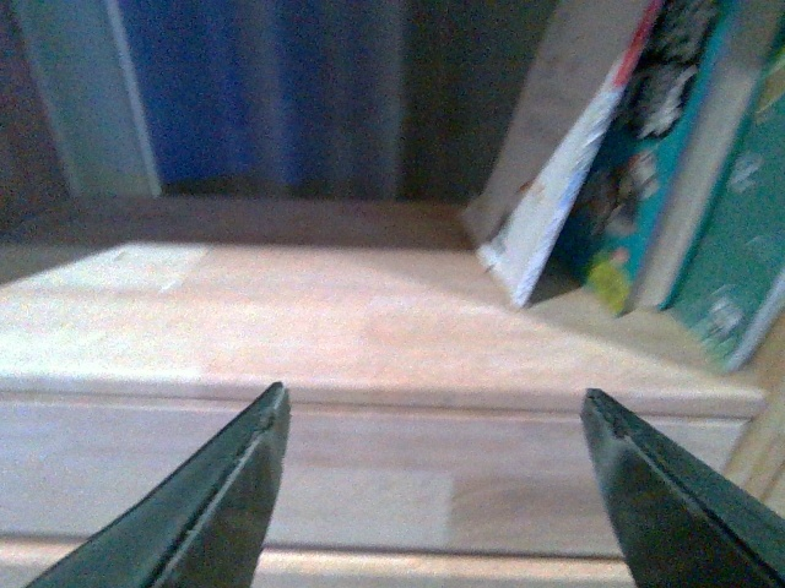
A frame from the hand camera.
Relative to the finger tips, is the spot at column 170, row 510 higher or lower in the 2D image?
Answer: In the 2D image, the spot at column 170, row 510 appears lower than the finger tips.
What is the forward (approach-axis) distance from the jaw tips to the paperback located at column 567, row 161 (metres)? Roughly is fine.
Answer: Around 0.23 metres forward.
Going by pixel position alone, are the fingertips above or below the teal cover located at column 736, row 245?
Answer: The fingertips appear below the teal cover located at column 736, row 245 in the photo.
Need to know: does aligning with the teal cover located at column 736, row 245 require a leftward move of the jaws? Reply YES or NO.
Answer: NO
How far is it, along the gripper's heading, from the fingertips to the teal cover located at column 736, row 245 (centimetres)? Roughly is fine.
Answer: 18 centimetres from the fingertips.
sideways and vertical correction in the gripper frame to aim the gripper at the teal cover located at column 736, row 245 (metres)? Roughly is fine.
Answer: You'd move 0.19 metres to the right and 0.04 metres down.
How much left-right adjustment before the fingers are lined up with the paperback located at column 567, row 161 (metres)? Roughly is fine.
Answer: It's 0.10 metres to the right.
